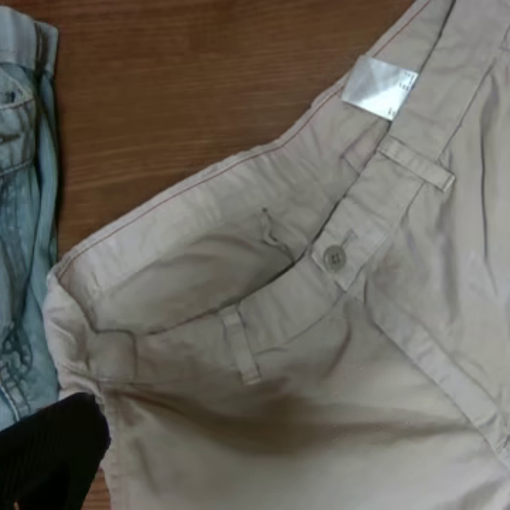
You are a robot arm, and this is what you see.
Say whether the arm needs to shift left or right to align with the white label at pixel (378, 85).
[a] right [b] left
a

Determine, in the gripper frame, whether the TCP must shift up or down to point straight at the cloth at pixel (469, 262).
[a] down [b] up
a

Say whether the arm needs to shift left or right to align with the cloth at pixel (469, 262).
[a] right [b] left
a

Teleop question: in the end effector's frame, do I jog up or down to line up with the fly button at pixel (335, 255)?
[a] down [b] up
a

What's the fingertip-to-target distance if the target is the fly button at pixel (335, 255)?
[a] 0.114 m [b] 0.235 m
b

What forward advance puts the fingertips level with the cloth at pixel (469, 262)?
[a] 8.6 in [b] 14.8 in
a

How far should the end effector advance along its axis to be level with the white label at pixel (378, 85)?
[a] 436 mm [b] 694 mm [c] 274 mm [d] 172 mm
c

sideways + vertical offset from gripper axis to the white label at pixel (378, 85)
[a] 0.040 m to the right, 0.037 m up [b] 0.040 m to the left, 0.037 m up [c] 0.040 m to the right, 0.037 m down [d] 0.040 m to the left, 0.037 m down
a

